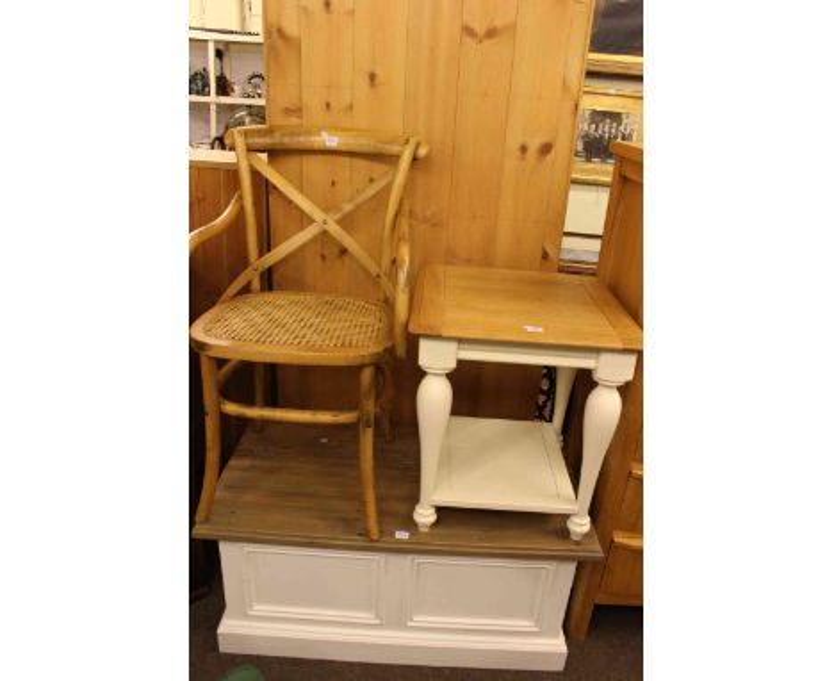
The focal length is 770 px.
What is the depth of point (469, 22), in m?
1.89
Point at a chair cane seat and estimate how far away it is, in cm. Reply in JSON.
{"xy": [294, 328], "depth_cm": 176.5}
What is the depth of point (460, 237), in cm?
207.3
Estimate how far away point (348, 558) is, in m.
1.82
